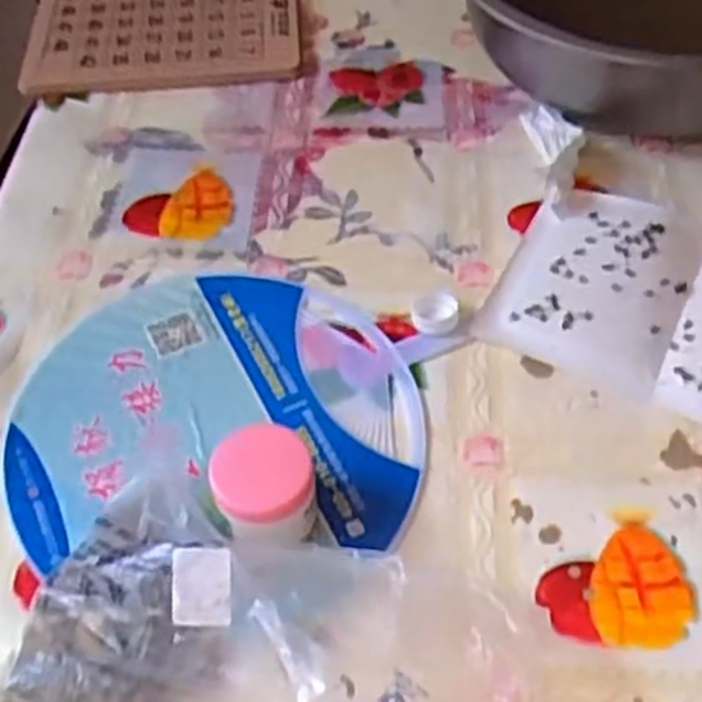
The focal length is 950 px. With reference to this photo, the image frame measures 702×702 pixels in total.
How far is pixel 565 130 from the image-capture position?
29.44 inches

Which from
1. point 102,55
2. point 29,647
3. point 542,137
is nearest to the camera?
point 29,647

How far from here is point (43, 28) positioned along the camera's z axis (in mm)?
890

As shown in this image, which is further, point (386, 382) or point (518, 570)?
point (386, 382)

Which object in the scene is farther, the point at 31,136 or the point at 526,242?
the point at 31,136

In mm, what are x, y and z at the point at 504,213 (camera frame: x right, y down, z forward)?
(119, -106, 732)

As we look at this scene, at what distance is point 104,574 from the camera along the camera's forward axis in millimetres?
506

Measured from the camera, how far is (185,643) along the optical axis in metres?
0.489

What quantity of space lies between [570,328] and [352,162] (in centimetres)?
24.4

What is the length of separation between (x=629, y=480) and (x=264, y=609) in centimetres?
24.2

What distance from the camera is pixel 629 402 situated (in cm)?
61.7

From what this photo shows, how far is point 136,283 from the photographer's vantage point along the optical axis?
69.7 centimetres

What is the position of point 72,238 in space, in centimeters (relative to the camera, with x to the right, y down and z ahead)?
(-21.5, -8.7, 72.5)

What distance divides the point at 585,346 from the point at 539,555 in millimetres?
155

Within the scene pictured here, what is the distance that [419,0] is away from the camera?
2.960 feet

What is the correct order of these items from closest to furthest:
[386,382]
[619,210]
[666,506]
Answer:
[666,506]
[386,382]
[619,210]

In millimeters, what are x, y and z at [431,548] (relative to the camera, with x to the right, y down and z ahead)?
(47, 114, 555)

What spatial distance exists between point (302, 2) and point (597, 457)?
578 mm

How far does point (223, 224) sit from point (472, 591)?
365 millimetres

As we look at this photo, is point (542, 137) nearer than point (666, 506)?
No

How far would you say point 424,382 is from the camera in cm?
63.3

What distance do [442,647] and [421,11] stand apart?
63.8 centimetres

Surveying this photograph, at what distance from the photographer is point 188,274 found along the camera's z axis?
696mm
